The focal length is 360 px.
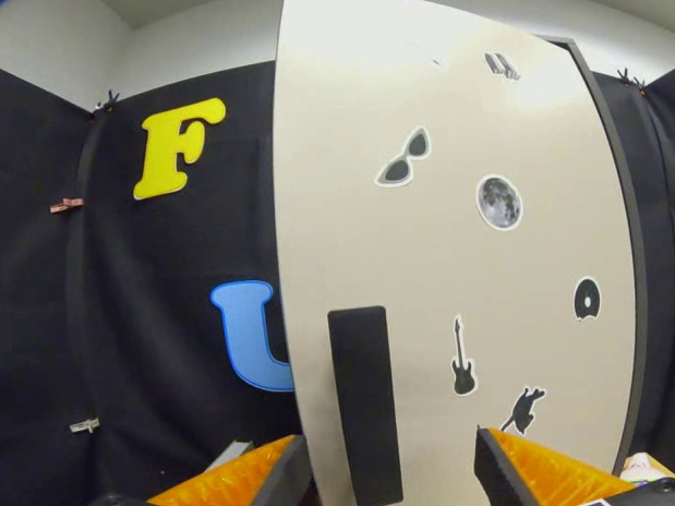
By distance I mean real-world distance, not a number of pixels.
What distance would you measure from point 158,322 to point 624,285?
0.94 meters

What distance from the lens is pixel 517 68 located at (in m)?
0.28

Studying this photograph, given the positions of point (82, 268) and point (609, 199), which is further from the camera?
point (82, 268)

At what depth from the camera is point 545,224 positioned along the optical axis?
0.860 ft

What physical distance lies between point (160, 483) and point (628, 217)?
1242 mm

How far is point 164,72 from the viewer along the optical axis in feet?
3.48

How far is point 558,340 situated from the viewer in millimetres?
252

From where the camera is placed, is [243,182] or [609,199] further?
[243,182]

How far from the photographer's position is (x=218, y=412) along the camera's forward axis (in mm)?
767

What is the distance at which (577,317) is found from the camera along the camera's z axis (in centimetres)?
26.1

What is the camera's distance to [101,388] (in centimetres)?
76.5

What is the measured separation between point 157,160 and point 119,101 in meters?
0.42

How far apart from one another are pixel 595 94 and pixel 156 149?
1.04 metres

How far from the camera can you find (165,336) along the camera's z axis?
31.69 inches

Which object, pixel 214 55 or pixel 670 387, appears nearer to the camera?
pixel 670 387

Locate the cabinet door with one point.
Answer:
(444, 242)

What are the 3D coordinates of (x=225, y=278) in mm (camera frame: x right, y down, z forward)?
(-273, 65, 835)

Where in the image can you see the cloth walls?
[8, 318]

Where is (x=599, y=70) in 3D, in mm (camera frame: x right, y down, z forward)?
(909, -825, 884)
